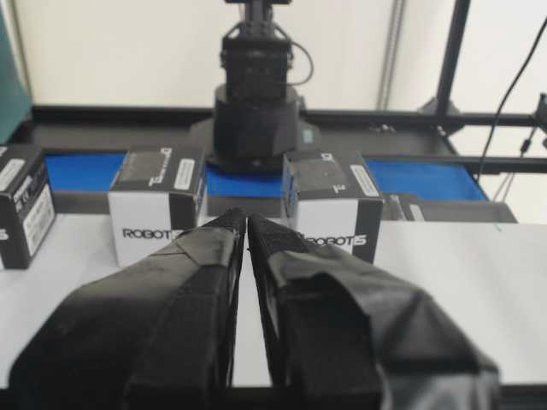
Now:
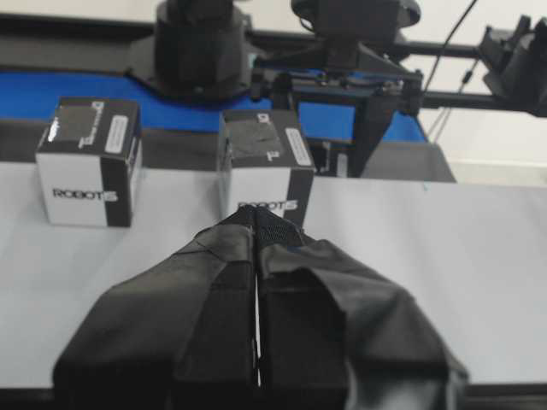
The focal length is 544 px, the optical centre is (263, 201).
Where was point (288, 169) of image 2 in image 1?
[356, 200]
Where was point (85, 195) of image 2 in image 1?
[153, 234]
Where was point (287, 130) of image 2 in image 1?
[352, 166]
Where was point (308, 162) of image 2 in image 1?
[376, 194]
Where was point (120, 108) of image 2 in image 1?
[187, 153]
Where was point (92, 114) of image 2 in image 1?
[161, 158]
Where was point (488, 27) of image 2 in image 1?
[542, 95]
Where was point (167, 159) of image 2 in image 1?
hidden
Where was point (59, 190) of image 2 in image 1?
[129, 229]
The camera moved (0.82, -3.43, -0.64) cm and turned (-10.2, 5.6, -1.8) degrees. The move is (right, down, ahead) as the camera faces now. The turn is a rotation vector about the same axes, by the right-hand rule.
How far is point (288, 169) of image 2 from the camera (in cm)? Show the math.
Match in image 1: (356, 200)
Lens distortion: small
Corrected for the turn = (356, 200) rotated by (10.2, -5.6, 1.8) degrees = (304, 105)
Parallax in y = 105 - 169 = -64 px
Pixels from centre = 105 - 201 = -96 px
Depth = (focal length * move down - pixels from centre * move ahead) / parallax = (544 * (-3.43) - (-96) * (-0.64)) / (-64) = (-1865.92 - 61.44) / (-64) = -1927.36 / (-64) = 30.1 cm
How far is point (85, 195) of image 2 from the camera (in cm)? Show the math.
Match in image 1: (153, 234)
Lens distortion: small
Corrected for the turn = (153, 234) rotated by (10.2, -5.6, 1.8) degrees = (96, 132)
Parallax in y = 132 - 195 = -63 px
Pixels from centre = 132 - 201 = -69 px
Depth = (focal length * move down - pixels from centre * move ahead) / parallax = (544 * (-3.43) - (-69) * (-0.64)) / (-63) = (-1865.92 - 44.16) / (-63) = -1910.08 / (-63) = 30.3 cm
